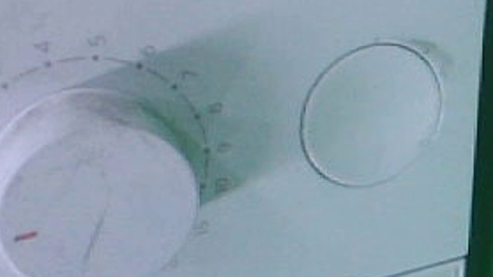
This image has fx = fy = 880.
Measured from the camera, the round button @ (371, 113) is 19.6 centimeters away.
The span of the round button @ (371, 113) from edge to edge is 3.5 centimeters.
